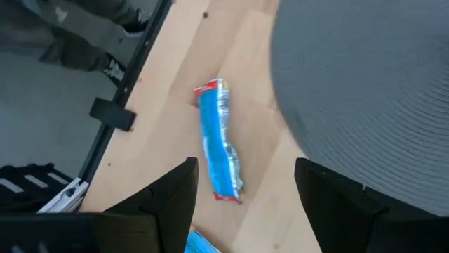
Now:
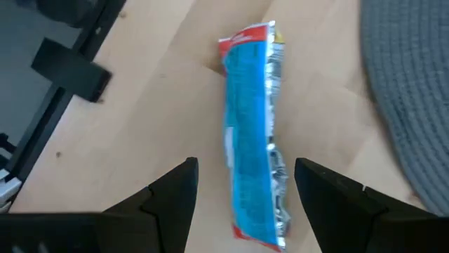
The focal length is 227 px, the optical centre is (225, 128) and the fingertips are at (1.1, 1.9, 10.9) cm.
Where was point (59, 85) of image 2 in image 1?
[106, 123]
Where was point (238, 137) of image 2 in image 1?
[209, 141]
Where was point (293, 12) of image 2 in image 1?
[234, 69]
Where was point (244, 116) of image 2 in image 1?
[210, 130]
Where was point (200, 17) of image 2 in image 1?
[183, 77]
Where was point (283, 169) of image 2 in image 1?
[235, 156]
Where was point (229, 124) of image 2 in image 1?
[204, 134]
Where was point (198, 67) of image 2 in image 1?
[184, 105]
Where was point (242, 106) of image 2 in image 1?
[209, 125]
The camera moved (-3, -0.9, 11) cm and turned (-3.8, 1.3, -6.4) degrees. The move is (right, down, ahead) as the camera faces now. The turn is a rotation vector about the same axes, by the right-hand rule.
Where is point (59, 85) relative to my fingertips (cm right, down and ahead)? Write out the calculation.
Match in image 1: (106, 123)
Lens distortion: small
Without the rotation = (106, 123) rotated by (3.8, -1.3, 6.4) degrees = (101, 94)
Disparity in x = 101 - 59 = 42 px
Pixels from centre = 101 - 225 = -124 px
Depth = (focal length × move right - pixels from centre × move ahead) / disparity = (227 × (-3) - (-124) × 11) / 42 = (-681 - (-1364)) / 42 = 683 / 42 = 16.3 cm
Right of the camera ≈ -12.1 cm
Down from the camera ≈ -3.1 cm
From the fingertips = (right, down, depth) - fingertips = (-12.1, -3.1, 16.3) - (1.1, 1.9, 10.9) = (-13.2, -5.0, 5.4) cm
Would the fingertips close on that exact spot? no
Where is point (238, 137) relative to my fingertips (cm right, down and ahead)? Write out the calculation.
Match in image 1: (209, 141)
Lens distortion: small
Without the rotation = (209, 141) rotated by (3.8, -1.3, 6.4) degrees = (203, 124)
Disparity in x = 203 - 238 = -35 px
Pixels from centre = 203 - 225 = -22 px
Depth = (focal length × move right - pixels from centre × move ahead) / disparity = (227 × (-3) - (-22) × 11) / (-35) = (-681 - (-242)) / (-35) = -439 / (-35) = 12.5 cm
Right of the camera = (x - centre x) × depth / focal length = (238 - 225) × 12.5 / 227 = 0.7 cm
Down from the camera = (y - centre y) × depth / focal length = (137 - 128) × 12.5 / 227 = 0.5 cm
From the fingertips = (right, down, depth) - fingertips = (0.7, 0.5, 12.5) - (1.1, 1.9, 10.9) = (-0.4, -1.4, 1.6) cm
Would the fingertips close on that exact spot? no
